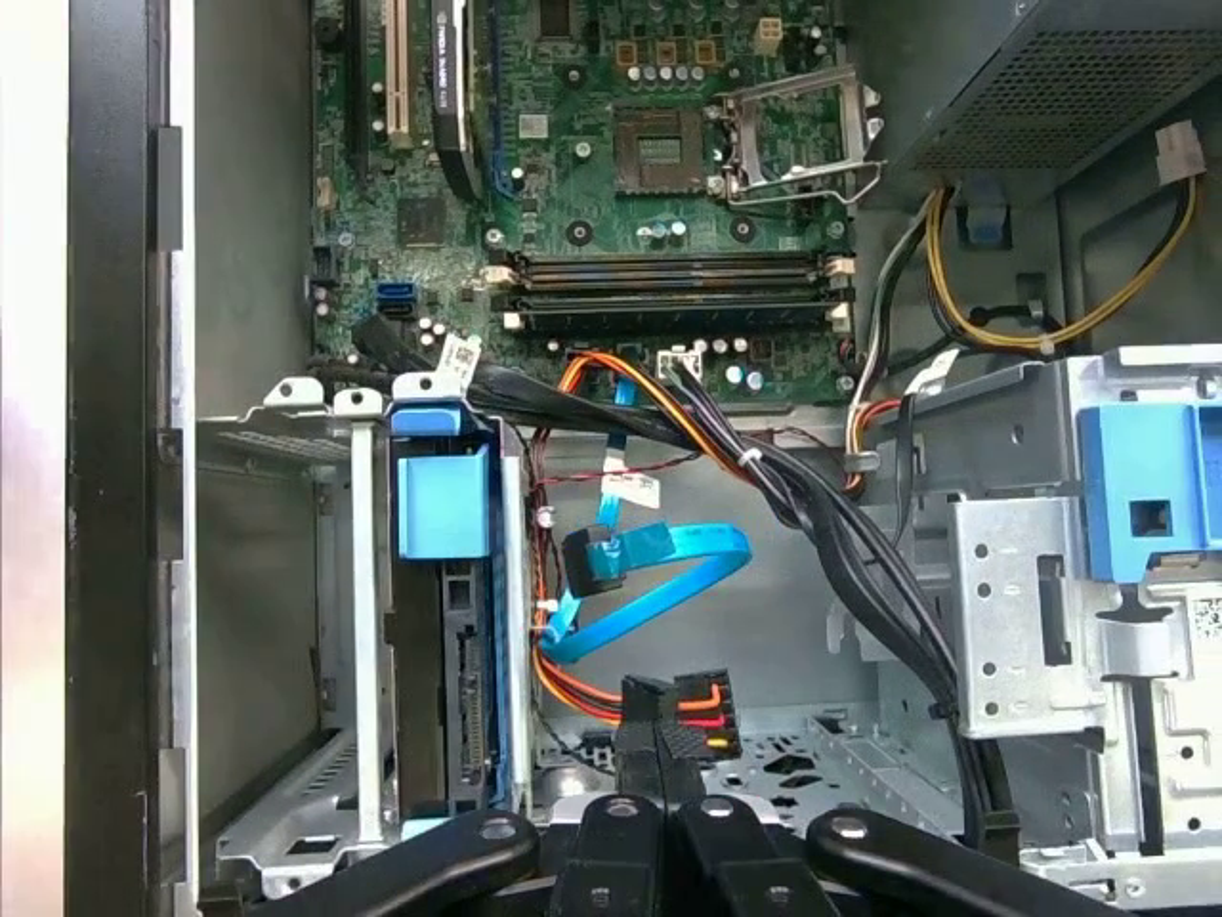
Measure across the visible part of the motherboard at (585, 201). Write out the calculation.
Physical size ~ 24.1 cm
Edge pixels: (315, 197), (849, 205)
Size in the image = sqrt((849 - 315)**2 + (205 - 197)**2) = 534 px
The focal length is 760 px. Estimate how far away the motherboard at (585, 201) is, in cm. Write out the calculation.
Depth = focal length * physical size / size in the image = 760 * 24.1 / 534 = 34.3 cm
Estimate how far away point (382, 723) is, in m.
0.197
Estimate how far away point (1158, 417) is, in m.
0.189
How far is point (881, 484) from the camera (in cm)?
30.9
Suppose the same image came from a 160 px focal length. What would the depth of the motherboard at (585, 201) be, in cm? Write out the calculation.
Depth = focal length * physical size / size in the image = 160 * 24.1 / 534 = 7.2 cm
